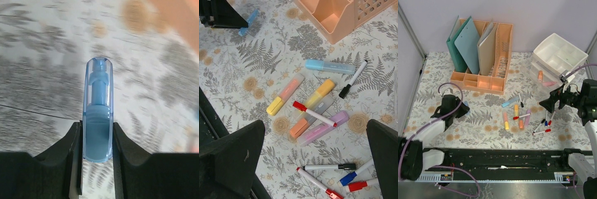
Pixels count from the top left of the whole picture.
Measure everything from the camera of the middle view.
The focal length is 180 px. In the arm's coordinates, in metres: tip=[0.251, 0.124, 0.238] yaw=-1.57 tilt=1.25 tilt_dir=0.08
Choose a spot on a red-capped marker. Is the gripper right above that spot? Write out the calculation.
Red-capped marker: at (314, 113)
Where the gripper would land: (342, 151)
Gap right in the image ≈ -0.050 m
Gap up in the image ≈ 0.073 m
Image right, in the arm's axes = (cos(yaw), sin(yaw)) = (cos(-1.57), sin(-1.57)) = (0.001, -1.000)
Image up, in the arm's axes = (-sin(yaw), cos(yaw)) = (1.000, 0.001)
Move = gap right · image right + gap up · image up = -0.050 · (0.001, -1.000) + 0.073 · (1.000, 0.001) = (0.073, 0.050) m
New position = tip + move = (0.251, 0.124) + (0.073, 0.050) = (0.324, 0.174) m
Length of the move = √(0.073² + 0.050²) = 0.088 m
Lined up (within 0.02 m)? 0.088 ≥ 0.02, so no
